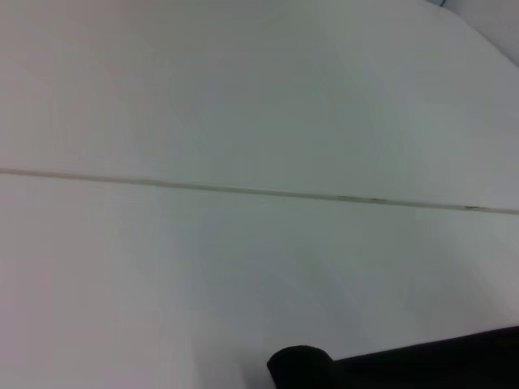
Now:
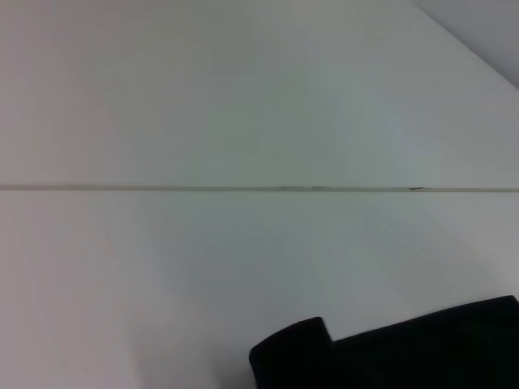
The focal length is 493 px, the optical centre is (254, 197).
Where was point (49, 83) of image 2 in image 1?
[127, 82]
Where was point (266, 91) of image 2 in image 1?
[325, 101]
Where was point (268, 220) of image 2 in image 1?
[327, 228]
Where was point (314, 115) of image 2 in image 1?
[371, 128]
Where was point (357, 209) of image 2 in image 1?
[413, 223]
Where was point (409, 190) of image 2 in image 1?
[464, 208]
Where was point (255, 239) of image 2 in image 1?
[314, 245]
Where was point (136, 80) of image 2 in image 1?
[204, 84]
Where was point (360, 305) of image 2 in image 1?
[416, 318]
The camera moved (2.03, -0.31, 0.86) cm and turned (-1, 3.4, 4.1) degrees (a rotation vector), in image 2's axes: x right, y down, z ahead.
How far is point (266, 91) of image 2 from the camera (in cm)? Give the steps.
In image 1: (325, 101)
Lens distortion: small
Corrected for the turn = (325, 101) rotated by (1, -3.4, -4.1) degrees = (288, 89)
Shift in x = 288 - 266 = 22 px
Pixels from centre = 288 - 254 = 34 px
Depth = (focal length * move right - pixels from centre * move ahead) / shift = (493 * 2.03 - 34 * 0.86) / 22 = (1000.79 - 29.24) / 22 = 971.55 / 22 = 44.2 cm
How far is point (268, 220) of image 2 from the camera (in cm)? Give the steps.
In image 1: (327, 228)
Lens distortion: small
Corrected for the turn = (327, 228) rotated by (1, -3.4, -4.1) degrees = (299, 215)
Shift in x = 299 - 268 = 31 px
Pixels from centre = 299 - 254 = 45 px
Depth = (focal length * move right - pixels from centre * move ahead) / shift = (493 * 2.03 - 45 * 0.86) / 31 = (1000.79 - 38.7) / 31 = 962.09 / 31 = 31.0 cm
